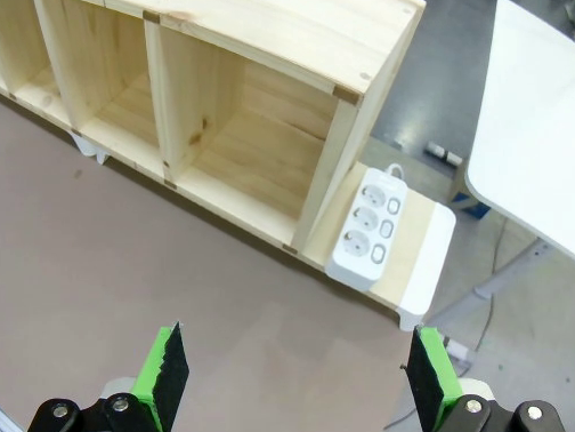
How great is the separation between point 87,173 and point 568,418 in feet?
6.806

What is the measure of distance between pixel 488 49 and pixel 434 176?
5.394 feet

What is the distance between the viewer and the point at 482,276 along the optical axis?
179.2cm

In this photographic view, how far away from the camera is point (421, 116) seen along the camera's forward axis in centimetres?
225.1

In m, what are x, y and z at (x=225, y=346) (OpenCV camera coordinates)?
(-0.082, 0.172, 0.521)

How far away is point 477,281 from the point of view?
5.828 ft

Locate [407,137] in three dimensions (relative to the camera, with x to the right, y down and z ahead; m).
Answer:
(0.650, -0.422, 2.139)

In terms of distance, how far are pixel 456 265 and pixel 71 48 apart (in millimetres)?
1772

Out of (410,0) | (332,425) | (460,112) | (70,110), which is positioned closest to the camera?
(410,0)

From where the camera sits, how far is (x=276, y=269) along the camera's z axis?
1.938 feet

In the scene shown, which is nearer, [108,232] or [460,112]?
[108,232]

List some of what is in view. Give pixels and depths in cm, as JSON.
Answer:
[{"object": "white power strip", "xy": [370, 226], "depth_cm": 54.5}]

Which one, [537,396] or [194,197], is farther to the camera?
[537,396]

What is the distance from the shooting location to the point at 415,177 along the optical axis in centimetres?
199.6

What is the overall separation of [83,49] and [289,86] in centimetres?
30.1

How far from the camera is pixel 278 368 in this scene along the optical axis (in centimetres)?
51.8

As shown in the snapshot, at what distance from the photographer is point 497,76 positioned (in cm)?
102.2

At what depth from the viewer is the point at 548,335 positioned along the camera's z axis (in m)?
1.639
